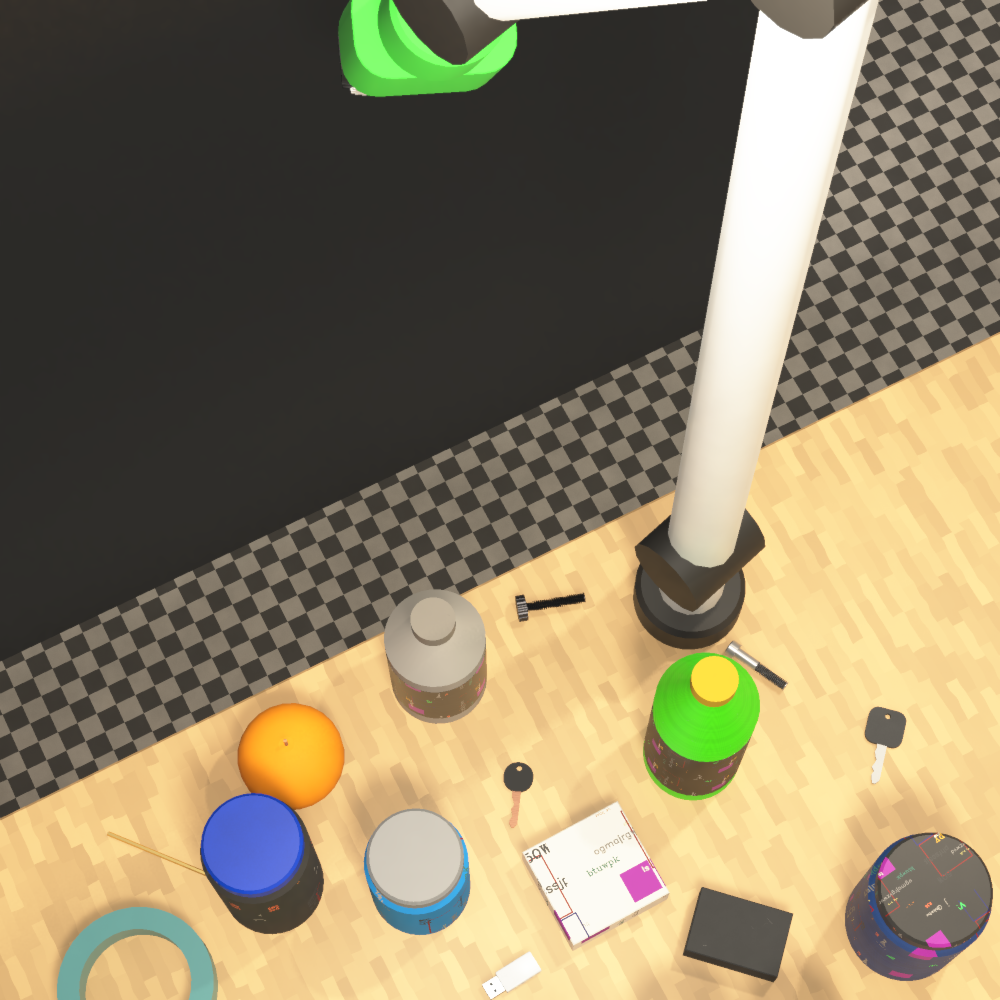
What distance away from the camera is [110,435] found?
76.26 inches

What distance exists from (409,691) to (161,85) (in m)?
0.45

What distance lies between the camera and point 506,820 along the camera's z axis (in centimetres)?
155.5

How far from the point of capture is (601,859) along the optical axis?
151.8cm

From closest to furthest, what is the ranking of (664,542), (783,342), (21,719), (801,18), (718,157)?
1. (801,18)
2. (783,342)
3. (664,542)
4. (718,157)
5. (21,719)

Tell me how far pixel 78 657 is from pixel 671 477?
2.132 feet

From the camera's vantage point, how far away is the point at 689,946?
150.0cm

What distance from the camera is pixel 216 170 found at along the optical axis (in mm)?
1633

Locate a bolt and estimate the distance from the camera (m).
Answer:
[544,604], 1.599 m

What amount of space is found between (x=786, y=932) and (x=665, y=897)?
0.282ft

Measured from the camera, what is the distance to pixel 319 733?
1.51m

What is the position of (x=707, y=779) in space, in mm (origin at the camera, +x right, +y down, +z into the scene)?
(141, 191, 1501)

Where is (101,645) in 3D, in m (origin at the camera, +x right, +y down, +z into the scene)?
(-0.413, 0.151, 2.283)

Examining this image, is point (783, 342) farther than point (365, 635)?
No

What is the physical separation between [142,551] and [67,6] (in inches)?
35.64

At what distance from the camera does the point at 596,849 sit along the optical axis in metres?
1.52

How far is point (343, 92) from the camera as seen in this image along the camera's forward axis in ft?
5.32

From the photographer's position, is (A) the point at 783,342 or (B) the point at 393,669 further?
(B) the point at 393,669
